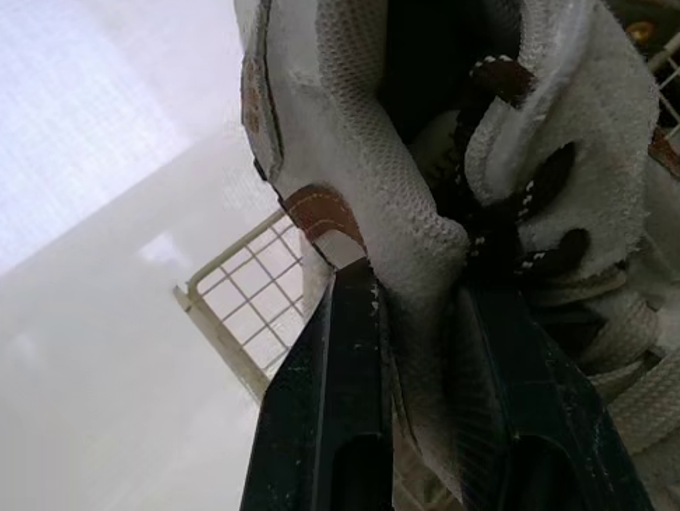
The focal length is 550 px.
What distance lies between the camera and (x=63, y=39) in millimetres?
543

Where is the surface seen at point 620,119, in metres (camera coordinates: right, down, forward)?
(0.039, -0.019, 0.075)

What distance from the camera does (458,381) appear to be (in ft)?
0.26

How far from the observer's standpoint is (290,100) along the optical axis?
0.09 meters

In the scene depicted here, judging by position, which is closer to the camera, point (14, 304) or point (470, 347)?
point (470, 347)

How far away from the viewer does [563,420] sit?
2.46 inches

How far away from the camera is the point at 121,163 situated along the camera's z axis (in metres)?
0.55

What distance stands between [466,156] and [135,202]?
52.4 centimetres

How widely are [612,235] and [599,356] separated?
21mm

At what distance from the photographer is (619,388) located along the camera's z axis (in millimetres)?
88

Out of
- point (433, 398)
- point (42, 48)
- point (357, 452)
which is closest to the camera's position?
point (357, 452)

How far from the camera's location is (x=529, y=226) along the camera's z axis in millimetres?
79

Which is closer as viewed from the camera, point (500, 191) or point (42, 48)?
point (500, 191)

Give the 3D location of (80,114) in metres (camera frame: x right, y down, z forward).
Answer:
(-0.256, -0.141, 0.548)

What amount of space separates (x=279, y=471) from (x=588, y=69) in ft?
0.21

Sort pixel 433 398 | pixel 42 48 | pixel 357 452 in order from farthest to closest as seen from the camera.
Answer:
pixel 42 48, pixel 433 398, pixel 357 452

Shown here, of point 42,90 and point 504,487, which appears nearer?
point 504,487

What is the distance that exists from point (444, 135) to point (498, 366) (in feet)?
0.14

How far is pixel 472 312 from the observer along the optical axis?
0.244 feet

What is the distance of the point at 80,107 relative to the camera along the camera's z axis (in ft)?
1.80

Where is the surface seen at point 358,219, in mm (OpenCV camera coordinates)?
(3, -6, 83)

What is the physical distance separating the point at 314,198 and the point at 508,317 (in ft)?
0.14

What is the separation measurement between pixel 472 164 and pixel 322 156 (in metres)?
0.02
